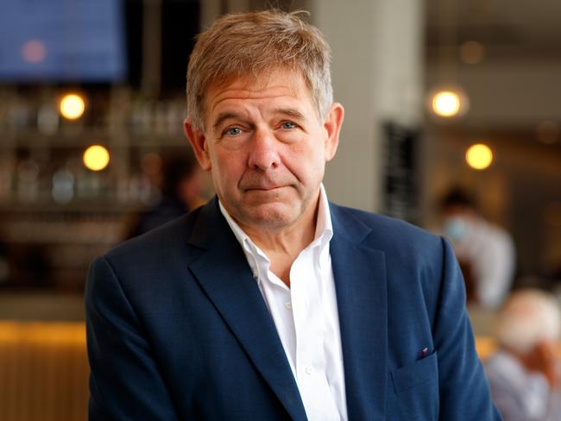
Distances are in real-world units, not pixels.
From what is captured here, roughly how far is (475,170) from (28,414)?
27.8 ft

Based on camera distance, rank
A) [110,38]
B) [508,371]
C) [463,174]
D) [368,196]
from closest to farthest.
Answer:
[508,371] → [368,196] → [110,38] → [463,174]

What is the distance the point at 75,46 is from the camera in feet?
21.6

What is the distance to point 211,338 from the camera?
4.59ft

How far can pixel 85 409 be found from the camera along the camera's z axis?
5188mm

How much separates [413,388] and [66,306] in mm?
4205

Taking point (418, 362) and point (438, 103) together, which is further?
point (438, 103)

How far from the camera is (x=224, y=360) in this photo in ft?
4.56

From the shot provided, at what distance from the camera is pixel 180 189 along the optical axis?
451 centimetres

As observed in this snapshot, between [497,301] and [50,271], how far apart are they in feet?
10.9

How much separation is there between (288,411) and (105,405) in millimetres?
289

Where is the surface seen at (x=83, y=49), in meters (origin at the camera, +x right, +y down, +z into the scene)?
(-1.41, -1.15, 6.57)

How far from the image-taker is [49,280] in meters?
6.89

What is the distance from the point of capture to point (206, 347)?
1.39 m

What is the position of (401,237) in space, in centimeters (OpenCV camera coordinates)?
(20, 5, 156)

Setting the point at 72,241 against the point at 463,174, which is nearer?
the point at 72,241

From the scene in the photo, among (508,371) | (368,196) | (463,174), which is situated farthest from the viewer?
(463,174)

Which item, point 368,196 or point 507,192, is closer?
point 368,196

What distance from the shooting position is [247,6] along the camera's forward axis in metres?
6.21

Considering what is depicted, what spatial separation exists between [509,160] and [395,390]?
12012mm

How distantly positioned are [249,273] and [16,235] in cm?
584

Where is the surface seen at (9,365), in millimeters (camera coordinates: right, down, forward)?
(-1539, 878, 5227)

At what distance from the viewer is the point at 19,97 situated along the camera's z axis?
7.02m
